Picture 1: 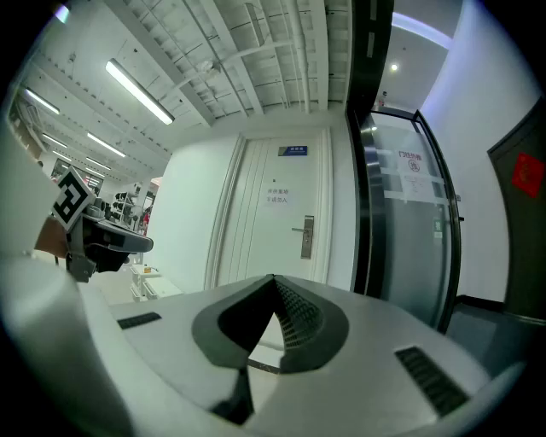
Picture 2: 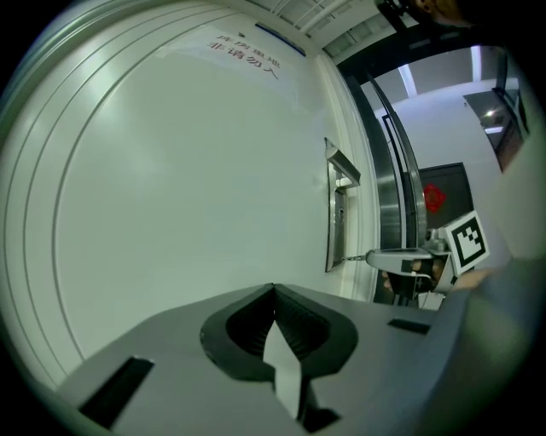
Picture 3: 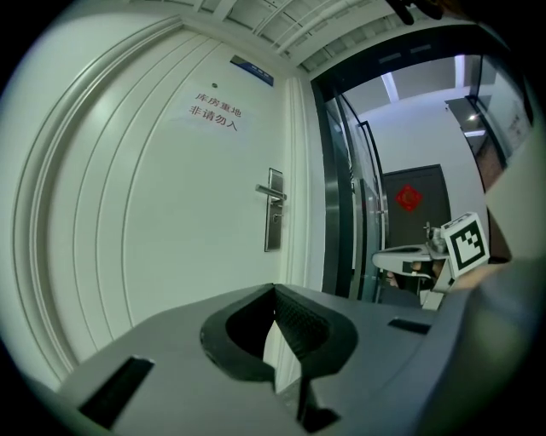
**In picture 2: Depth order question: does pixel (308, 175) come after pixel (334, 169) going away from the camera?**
nope

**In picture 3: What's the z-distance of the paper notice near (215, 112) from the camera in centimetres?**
That's 37.5 centimetres.

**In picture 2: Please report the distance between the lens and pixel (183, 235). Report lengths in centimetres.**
12.0 centimetres or so.

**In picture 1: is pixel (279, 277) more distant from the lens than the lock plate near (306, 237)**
nope

